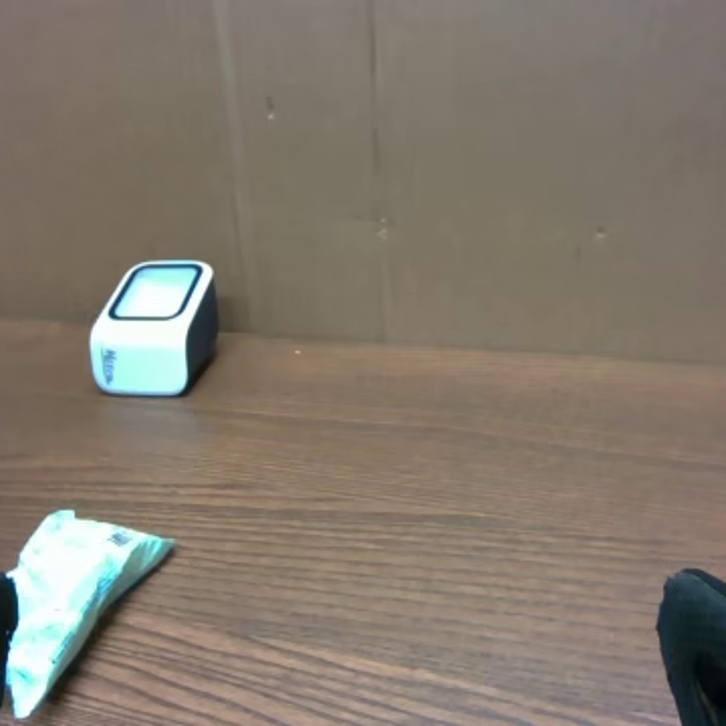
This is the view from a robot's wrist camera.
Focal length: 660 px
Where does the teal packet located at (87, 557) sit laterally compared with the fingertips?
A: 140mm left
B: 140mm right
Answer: A
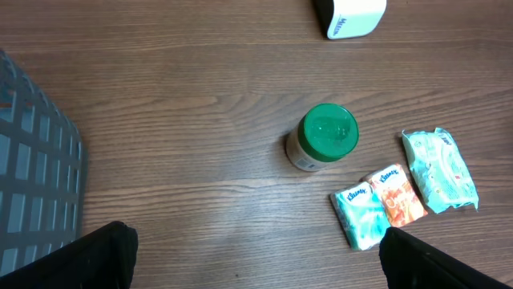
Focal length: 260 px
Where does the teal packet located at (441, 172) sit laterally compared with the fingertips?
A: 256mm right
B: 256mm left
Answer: A
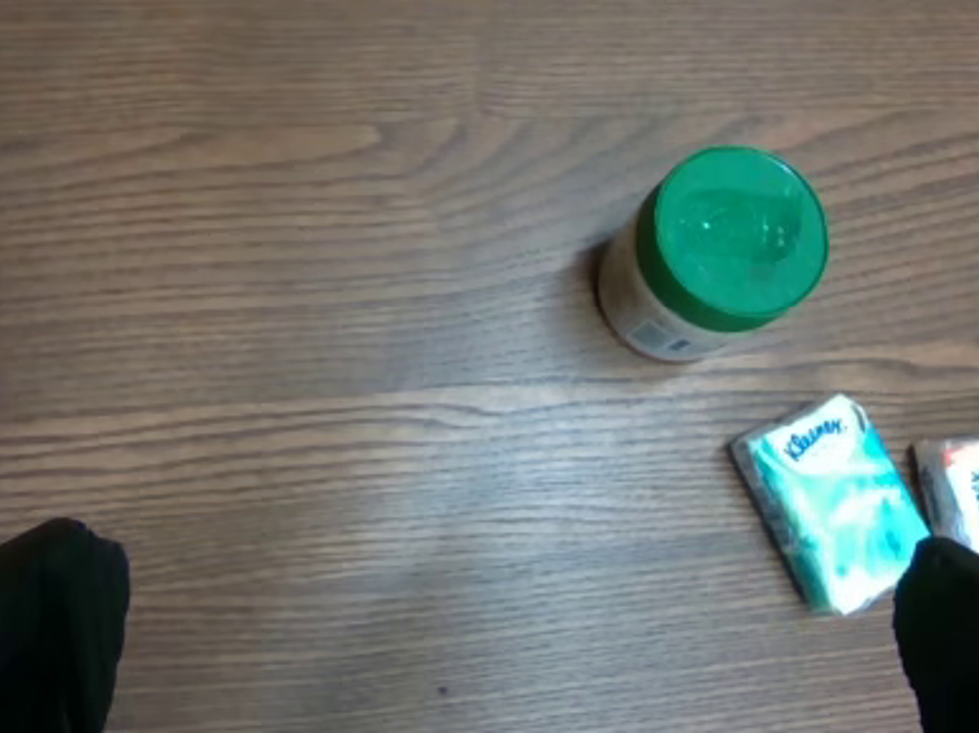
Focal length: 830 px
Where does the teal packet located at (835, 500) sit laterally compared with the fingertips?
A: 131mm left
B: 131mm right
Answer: B
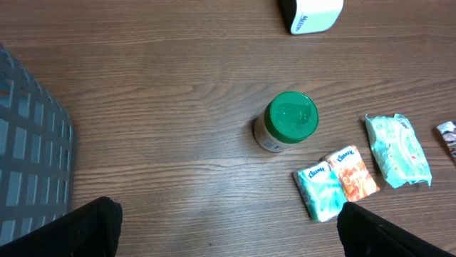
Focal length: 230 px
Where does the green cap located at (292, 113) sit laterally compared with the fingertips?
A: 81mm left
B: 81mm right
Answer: B
